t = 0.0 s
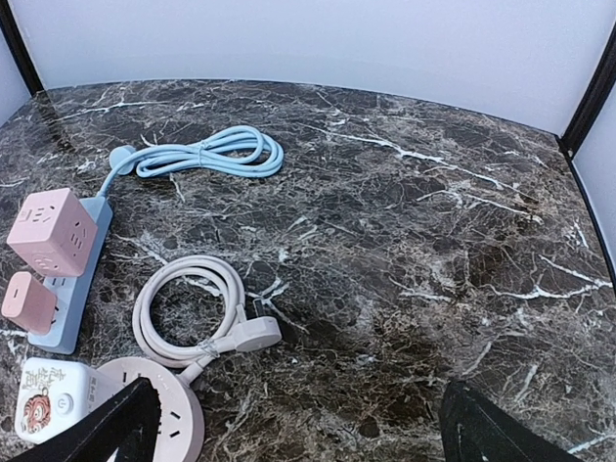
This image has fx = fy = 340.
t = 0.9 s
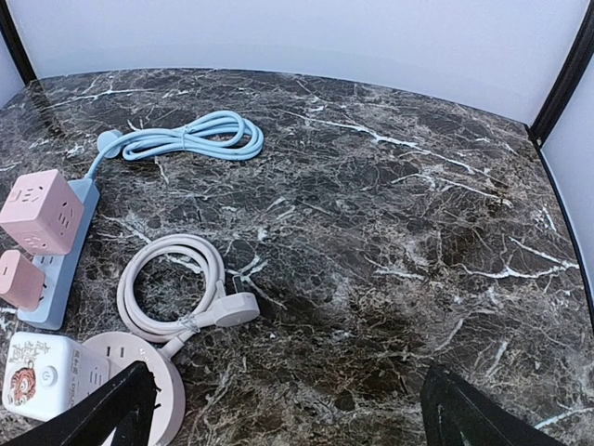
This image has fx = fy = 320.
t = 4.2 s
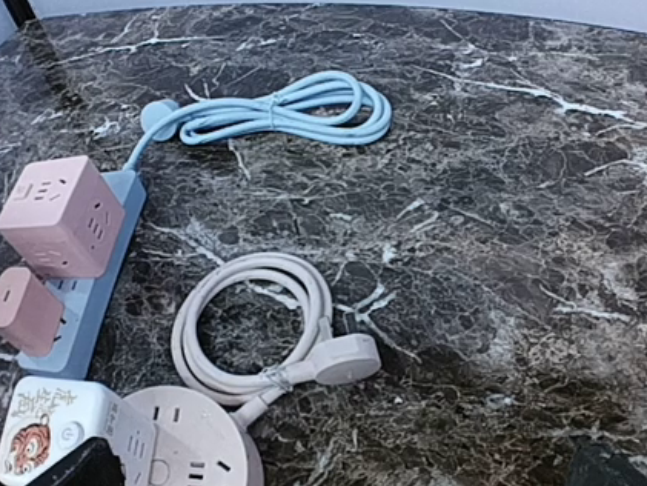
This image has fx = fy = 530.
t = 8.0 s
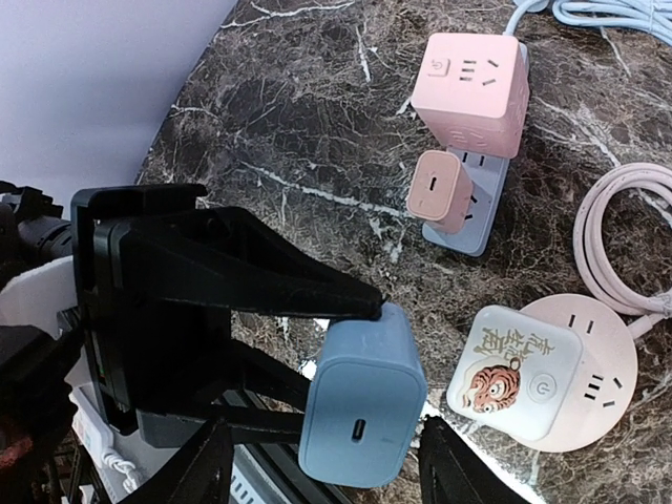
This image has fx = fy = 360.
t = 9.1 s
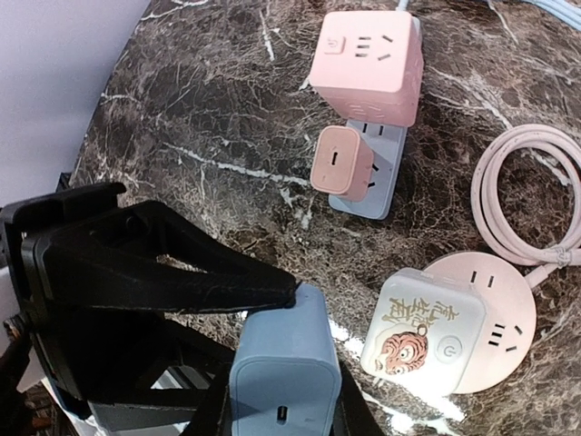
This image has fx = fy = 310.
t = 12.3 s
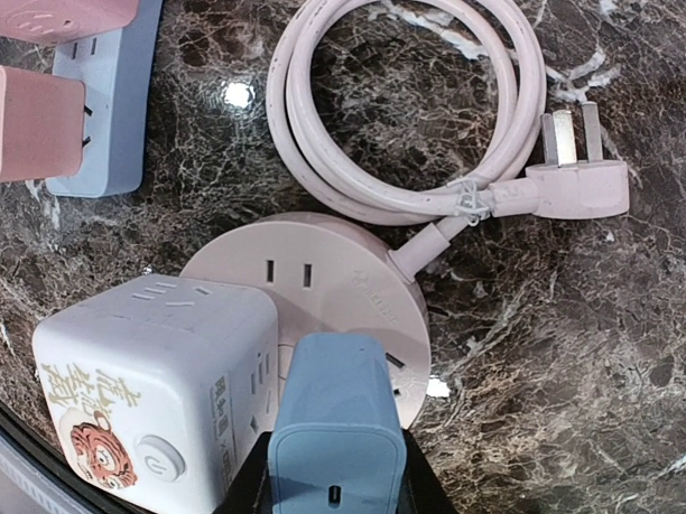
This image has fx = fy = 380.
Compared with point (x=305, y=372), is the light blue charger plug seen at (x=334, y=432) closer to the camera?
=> Yes
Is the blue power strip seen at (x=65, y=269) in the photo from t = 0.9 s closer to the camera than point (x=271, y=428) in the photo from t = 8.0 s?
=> No
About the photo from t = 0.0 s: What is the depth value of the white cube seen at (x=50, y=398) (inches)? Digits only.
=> 5.5
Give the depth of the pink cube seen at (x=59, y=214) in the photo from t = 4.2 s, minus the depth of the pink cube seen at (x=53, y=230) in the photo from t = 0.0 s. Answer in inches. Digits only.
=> 2.9
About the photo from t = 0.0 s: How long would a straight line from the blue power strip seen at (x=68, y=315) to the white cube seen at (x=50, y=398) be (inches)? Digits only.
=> 4.6
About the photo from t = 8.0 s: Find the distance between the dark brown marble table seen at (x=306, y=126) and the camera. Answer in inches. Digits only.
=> 14.2
